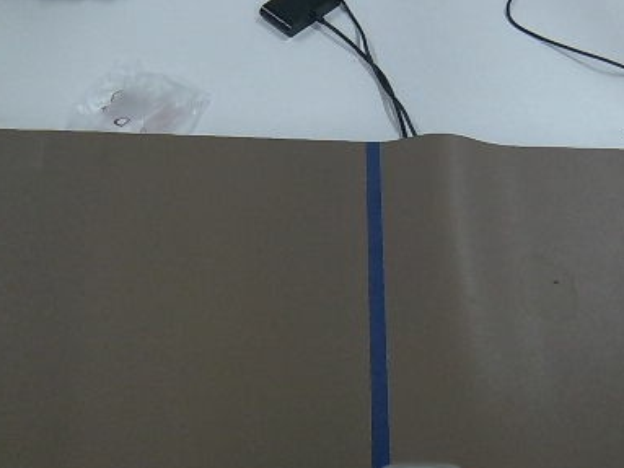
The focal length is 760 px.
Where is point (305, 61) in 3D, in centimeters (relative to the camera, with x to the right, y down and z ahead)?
(-0.6, -16.8, 74.6)

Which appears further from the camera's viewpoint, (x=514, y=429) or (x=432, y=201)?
(x=432, y=201)

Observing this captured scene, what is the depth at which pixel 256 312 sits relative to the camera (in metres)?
0.476

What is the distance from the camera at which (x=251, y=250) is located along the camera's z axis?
501 mm

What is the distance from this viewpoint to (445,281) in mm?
489

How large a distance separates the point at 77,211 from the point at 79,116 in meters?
0.209

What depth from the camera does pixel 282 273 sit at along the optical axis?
0.492 metres

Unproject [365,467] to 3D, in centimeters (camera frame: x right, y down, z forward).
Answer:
(3.0, 13.2, 42.2)

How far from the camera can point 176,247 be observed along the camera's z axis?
0.503 metres

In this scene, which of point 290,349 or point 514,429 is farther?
point 290,349

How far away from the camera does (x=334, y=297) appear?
18.98 inches

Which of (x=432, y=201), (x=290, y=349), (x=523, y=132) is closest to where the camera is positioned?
(x=290, y=349)

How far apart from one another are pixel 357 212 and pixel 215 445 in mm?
182

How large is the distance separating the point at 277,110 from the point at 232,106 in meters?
0.042

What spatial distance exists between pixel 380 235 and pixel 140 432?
0.642ft

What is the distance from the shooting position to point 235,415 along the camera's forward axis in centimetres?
44.0

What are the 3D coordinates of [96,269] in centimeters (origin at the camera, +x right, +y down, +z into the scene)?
(-13.6, 2.3, 49.3)

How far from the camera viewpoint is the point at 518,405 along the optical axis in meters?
0.442

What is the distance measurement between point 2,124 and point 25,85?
4.9 cm

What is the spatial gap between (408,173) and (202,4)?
1.195 ft

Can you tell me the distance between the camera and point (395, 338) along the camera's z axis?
466 millimetres

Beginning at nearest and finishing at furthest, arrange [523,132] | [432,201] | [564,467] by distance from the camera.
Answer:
[564,467]
[432,201]
[523,132]

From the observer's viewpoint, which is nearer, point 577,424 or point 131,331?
point 577,424
